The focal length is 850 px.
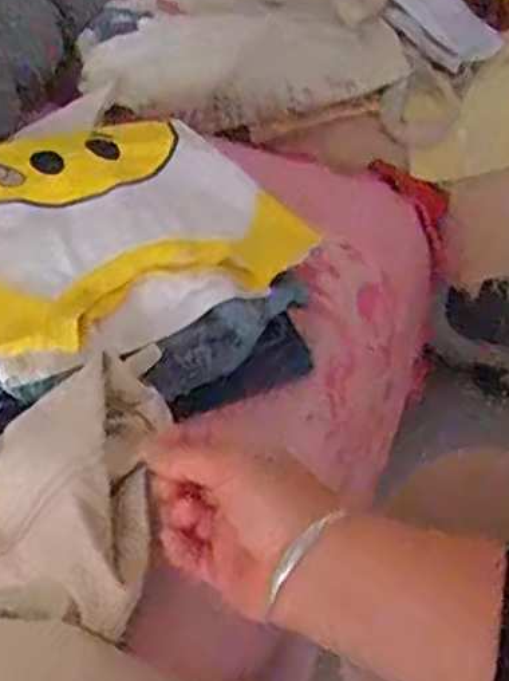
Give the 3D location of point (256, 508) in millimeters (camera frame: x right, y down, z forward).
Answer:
(1, 82, 419)

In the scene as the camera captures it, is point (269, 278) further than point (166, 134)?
No

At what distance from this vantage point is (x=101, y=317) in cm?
54.9

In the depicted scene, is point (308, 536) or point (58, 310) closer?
point (308, 536)

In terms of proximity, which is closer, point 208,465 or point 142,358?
point 208,465

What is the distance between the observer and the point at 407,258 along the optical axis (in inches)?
34.20

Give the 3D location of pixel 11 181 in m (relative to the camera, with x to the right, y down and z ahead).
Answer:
(-0.182, -0.119, 0.630)

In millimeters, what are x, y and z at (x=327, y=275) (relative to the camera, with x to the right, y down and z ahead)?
(59, -54, 696)

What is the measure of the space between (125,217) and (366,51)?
0.421 metres

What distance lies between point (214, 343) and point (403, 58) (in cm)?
46.9

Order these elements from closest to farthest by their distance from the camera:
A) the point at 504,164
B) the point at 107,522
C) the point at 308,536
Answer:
the point at 308,536 → the point at 107,522 → the point at 504,164

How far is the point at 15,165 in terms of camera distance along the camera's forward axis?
2.107 feet

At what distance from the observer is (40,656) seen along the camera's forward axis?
0.446 m

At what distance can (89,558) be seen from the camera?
17.15 inches

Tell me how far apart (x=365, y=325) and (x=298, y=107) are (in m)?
0.271

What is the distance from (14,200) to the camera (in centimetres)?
61.6

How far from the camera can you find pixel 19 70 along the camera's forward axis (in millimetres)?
879

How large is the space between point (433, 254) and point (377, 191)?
8.7cm

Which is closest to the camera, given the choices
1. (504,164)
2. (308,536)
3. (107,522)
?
(308,536)

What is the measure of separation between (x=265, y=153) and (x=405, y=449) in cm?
39.8

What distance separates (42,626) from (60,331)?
171 mm

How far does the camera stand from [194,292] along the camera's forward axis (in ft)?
1.839

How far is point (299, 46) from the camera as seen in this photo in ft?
2.850
